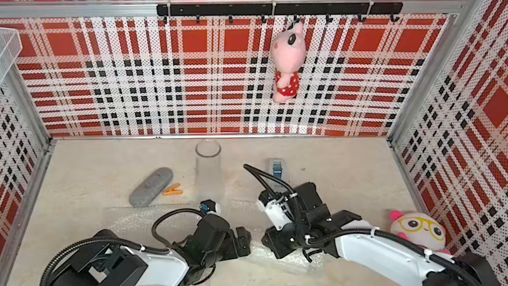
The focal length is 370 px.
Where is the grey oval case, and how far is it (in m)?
(151, 186), 1.074 m
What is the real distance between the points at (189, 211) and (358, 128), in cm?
70.9
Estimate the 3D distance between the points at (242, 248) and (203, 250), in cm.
15.0
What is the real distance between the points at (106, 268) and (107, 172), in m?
0.621
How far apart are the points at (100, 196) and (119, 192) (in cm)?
5.5
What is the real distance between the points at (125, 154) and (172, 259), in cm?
63.0
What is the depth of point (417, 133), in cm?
115.9
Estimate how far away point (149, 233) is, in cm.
81.4
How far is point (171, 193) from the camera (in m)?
1.083
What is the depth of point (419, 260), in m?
0.509
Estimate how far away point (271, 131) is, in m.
1.285
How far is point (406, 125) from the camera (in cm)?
118.9
